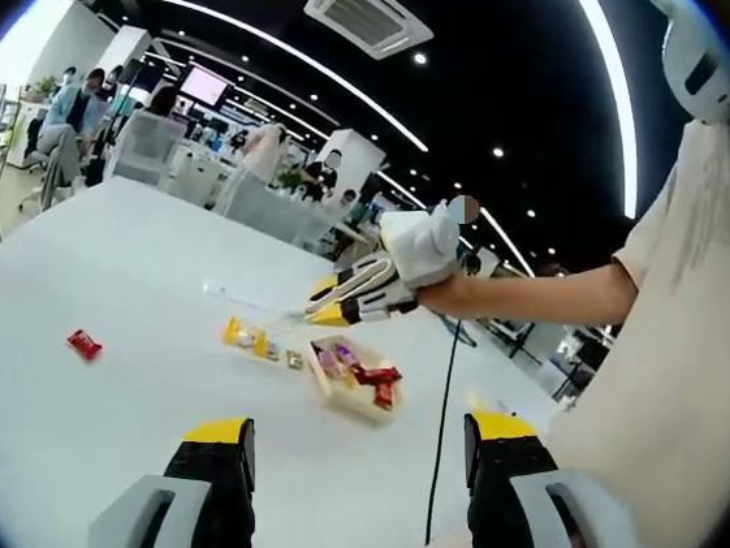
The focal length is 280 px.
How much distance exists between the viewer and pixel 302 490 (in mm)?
224

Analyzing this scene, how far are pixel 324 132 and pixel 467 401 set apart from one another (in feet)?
20.261

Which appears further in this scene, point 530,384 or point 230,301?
point 530,384

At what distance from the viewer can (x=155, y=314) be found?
324 millimetres

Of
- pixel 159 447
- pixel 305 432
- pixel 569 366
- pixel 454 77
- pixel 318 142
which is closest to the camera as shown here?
pixel 159 447

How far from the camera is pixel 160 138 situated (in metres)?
1.364

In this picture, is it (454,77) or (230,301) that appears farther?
(454,77)

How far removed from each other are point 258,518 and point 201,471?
0.201 metres

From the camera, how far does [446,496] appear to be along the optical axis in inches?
11.99

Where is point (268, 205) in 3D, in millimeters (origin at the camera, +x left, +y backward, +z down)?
(453, -1228, -332)

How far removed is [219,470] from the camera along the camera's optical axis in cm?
6.0

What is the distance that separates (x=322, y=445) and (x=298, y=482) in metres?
0.074

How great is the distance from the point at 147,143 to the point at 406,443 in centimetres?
219.0

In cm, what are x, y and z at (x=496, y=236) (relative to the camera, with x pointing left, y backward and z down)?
(-269.0, -517.3, -79.7)

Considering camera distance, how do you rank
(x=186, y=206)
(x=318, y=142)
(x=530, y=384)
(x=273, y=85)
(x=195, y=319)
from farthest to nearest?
1. (x=318, y=142)
2. (x=273, y=85)
3. (x=530, y=384)
4. (x=186, y=206)
5. (x=195, y=319)

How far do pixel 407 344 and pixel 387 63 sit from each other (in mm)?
3433

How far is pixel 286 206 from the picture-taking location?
1347 mm

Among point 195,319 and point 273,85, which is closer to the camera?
point 195,319

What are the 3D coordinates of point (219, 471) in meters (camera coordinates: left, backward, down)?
(0.044, -0.059, 0.060)

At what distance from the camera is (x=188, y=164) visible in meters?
1.977

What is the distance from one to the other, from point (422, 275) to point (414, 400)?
0.387 meters

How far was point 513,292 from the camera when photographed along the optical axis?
0.949 feet

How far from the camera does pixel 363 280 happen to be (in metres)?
0.330
